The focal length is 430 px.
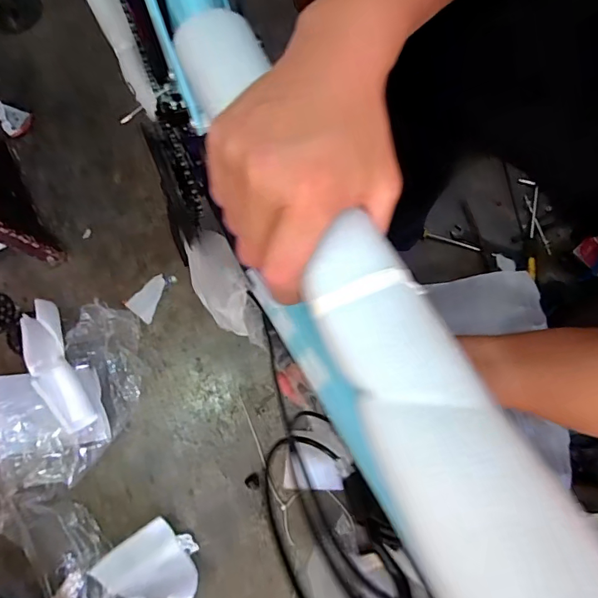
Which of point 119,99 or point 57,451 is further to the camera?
point 119,99

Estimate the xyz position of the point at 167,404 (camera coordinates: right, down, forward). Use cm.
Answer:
(-21.9, 17.8, 76.6)

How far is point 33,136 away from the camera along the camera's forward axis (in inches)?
34.34

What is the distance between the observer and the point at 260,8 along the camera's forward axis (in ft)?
2.87

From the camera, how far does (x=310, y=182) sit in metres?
0.21

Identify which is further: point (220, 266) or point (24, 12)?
point (24, 12)

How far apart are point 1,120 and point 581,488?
4.037 feet

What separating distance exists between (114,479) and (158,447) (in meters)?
0.09

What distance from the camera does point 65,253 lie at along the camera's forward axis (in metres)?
0.82

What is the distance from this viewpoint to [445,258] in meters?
0.78

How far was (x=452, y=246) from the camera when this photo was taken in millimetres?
780

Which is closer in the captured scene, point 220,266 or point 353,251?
point 353,251

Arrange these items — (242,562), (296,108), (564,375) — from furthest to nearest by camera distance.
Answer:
(242,562) → (564,375) → (296,108)

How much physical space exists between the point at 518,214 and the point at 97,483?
88.1 cm

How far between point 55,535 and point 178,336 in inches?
13.60

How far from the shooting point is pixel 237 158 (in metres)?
0.22

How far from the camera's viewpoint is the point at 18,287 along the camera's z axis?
32.44 inches

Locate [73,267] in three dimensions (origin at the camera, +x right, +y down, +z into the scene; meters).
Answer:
(-0.406, -0.060, 0.832)

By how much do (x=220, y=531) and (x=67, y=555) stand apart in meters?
0.23

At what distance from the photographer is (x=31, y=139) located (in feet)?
2.86

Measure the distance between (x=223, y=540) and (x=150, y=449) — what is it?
19.0cm

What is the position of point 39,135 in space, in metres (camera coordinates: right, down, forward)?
(-0.492, -0.316, 0.874)

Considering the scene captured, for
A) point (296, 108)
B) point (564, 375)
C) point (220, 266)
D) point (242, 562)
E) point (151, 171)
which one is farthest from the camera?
point (151, 171)
